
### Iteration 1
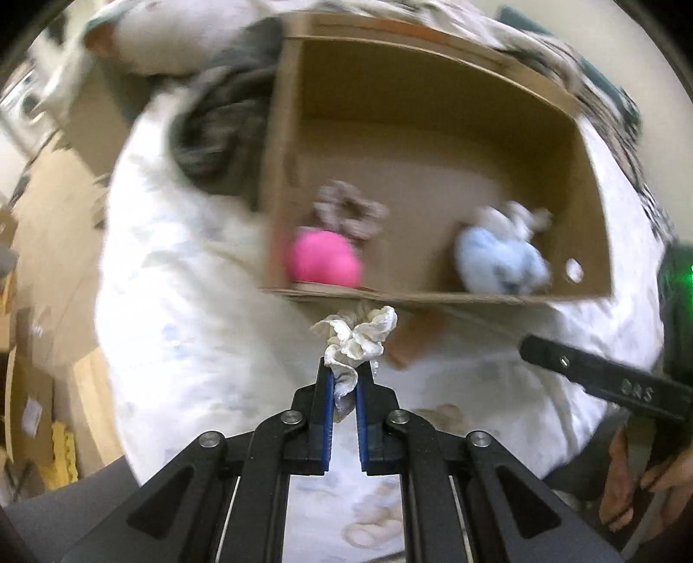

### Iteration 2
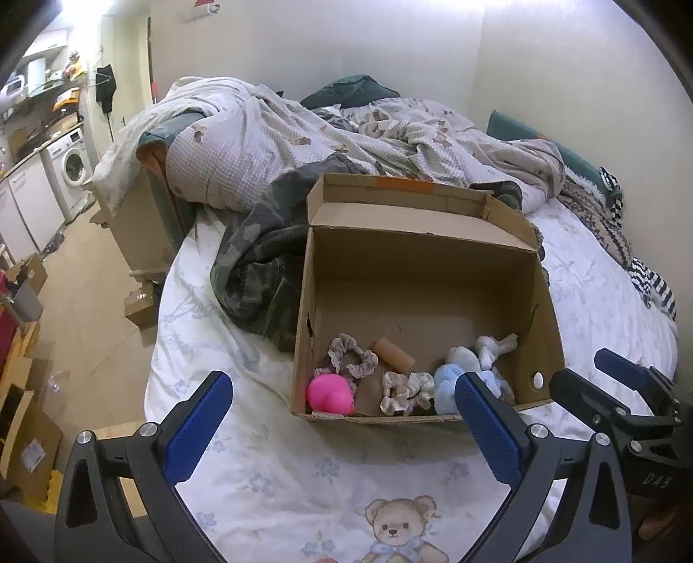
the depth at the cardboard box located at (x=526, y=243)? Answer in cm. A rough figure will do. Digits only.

29

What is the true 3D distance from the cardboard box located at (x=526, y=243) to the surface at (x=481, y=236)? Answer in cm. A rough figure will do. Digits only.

8

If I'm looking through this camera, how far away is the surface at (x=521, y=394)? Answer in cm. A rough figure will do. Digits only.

28

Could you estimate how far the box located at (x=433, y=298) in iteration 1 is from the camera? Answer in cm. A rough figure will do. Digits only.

13

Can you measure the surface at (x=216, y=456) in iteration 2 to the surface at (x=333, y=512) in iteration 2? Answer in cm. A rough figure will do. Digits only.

13

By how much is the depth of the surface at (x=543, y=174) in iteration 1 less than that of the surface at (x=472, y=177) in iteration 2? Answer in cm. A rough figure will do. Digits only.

25

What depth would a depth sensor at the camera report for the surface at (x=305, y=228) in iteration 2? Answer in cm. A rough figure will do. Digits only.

38

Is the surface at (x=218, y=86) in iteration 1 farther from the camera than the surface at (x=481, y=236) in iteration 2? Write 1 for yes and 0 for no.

0

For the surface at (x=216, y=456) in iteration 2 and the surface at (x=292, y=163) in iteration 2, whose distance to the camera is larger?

surface at (x=292, y=163) in iteration 2

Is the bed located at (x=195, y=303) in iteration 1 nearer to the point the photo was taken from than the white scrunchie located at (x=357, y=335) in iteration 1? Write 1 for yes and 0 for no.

0

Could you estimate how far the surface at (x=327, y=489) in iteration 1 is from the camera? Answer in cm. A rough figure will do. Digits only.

16

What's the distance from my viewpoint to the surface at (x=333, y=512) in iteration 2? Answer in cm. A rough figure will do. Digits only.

20

